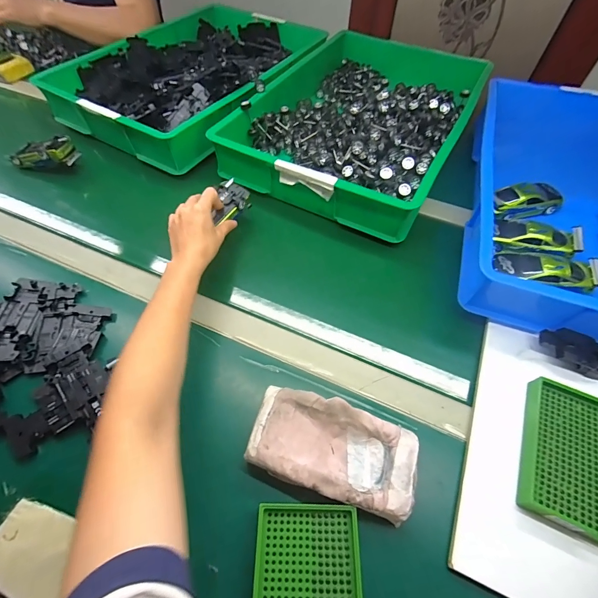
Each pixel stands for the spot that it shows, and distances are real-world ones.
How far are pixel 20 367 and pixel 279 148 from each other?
0.536m

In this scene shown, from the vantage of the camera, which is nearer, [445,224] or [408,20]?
[445,224]

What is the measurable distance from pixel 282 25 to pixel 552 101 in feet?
2.123

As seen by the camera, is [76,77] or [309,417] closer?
[309,417]

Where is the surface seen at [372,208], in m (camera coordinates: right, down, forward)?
(0.111, -0.134, 0.485)

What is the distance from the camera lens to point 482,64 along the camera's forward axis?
2.342 feet

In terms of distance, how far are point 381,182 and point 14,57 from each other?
3.103 feet

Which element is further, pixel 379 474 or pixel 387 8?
pixel 387 8

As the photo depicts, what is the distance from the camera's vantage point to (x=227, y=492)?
0.321 metres

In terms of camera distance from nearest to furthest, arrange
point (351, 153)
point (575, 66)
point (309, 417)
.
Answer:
point (309, 417), point (351, 153), point (575, 66)

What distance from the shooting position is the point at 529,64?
1.225m

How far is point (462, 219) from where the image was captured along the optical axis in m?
0.535

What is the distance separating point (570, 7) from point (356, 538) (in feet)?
5.498

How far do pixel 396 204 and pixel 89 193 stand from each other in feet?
1.941

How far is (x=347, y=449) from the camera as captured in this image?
1.076ft

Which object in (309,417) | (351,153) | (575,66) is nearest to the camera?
(309,417)

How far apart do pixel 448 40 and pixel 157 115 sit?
1241 millimetres

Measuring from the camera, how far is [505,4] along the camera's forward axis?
1.147 metres

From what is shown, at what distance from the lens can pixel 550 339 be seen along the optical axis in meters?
0.380

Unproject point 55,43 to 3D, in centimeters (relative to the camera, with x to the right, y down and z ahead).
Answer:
(-63.9, -66.9, 86.5)

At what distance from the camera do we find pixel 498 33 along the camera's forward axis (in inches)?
47.47

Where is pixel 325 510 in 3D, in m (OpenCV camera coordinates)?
(0.025, 0.203, 0.298)

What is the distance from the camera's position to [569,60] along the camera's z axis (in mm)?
1155
